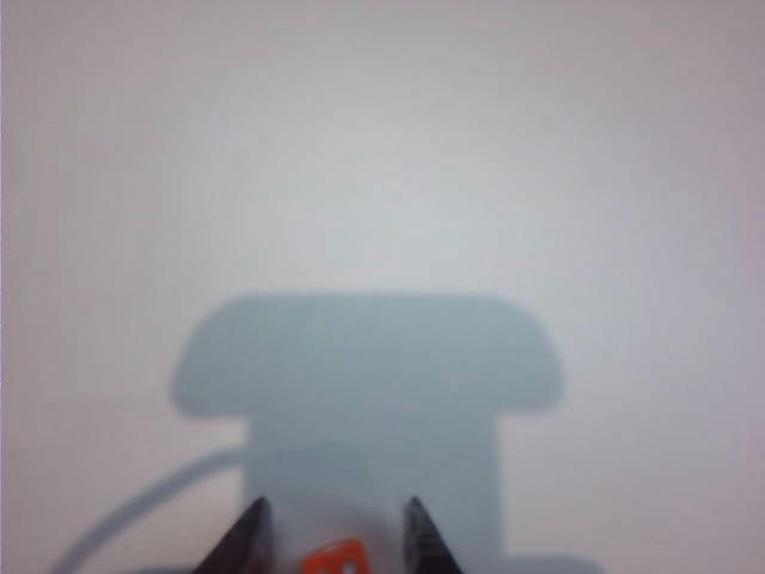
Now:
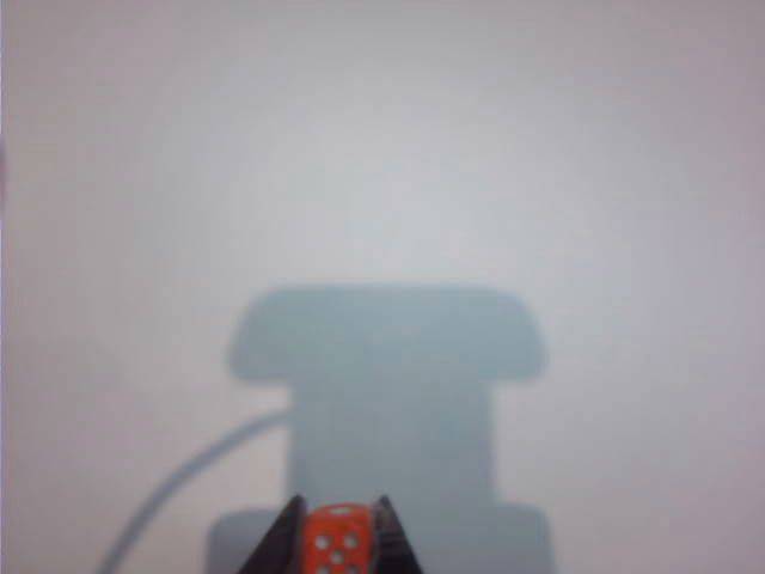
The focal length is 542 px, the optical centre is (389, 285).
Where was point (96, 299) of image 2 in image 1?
[46, 267]
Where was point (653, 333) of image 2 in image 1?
[710, 323]
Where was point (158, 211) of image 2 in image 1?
[126, 166]
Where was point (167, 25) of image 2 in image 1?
out of view
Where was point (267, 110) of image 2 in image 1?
[259, 55]
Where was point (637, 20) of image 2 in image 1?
out of view
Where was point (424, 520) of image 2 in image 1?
hidden
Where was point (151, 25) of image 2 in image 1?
out of view
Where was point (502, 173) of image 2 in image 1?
[533, 136]
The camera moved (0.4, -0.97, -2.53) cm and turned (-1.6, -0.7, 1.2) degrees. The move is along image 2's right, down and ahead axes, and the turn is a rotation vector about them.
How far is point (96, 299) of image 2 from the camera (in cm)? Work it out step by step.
Same point in image 1: (46, 267)
Lens distortion: small
Corrected for the turn = (46, 267) rotated by (1.6, 0.7, -1.2) degrees = (54, 259)
Disparity in x = 54 - 96 = -42 px
Pixels from centre = 54 - 389 = -335 px
Depth = (focal length · move right - pixels from centre · move ahead) / disparity = (542 · 0.4 - (-335) · (-2.53)) / (-42) = (216.8 - 847.55) / (-42) = -630.75 / (-42) = 15.0 cm
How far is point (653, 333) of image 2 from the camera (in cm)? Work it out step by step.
Same point in image 1: (710, 323)
Lens distortion: small
Corrected for the turn = (710, 323) rotated by (1.6, 0.7, -1.2) degrees = (719, 301)
Disparity in x = 719 - 653 = 66 px
Pixels from centre = 719 - 389 = 330 px
Depth = (focal length · move right - pixels from centre · move ahead) / disparity = (542 · 0.4 - 330 · (-2.53)) / 66 = (216.8 - (-834.9)) / 66 = 1051.7 / 66 = 15.9 cm
